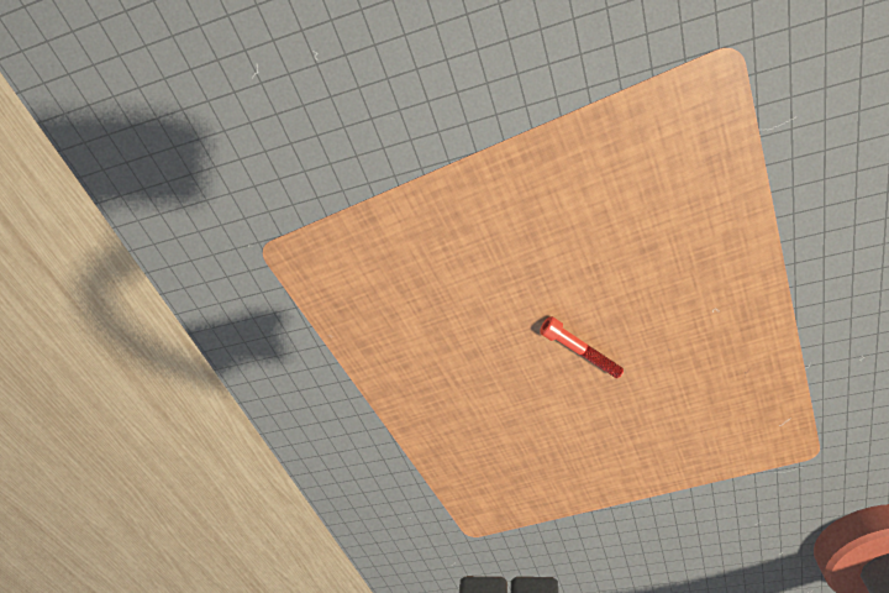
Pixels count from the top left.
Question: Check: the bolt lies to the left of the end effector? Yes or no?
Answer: No.

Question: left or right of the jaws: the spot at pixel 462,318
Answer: Compared with the jaws, the spot at pixel 462,318 is off to the left.

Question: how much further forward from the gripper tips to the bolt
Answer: The along-axis distance from the fingertips to the bolt works out to 18.9 centimetres.

